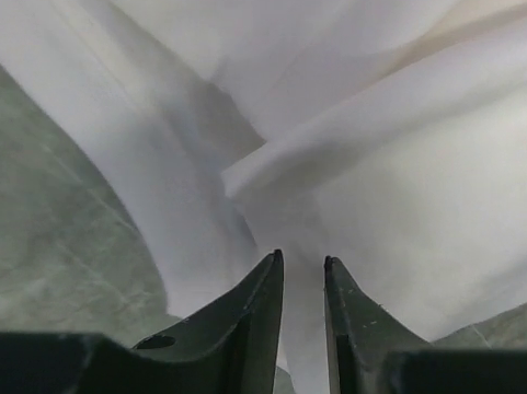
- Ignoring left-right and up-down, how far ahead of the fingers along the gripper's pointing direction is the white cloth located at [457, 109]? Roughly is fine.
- 4 centimeters
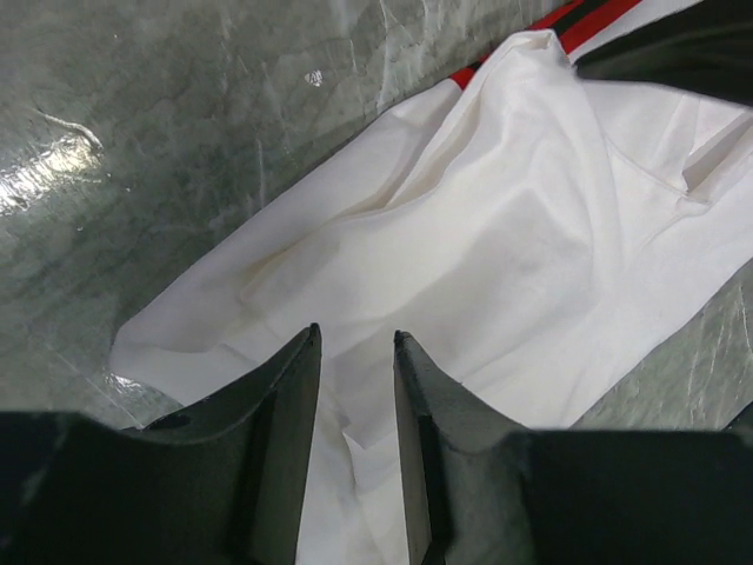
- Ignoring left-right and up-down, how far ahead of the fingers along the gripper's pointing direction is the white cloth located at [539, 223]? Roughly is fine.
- 9 centimeters
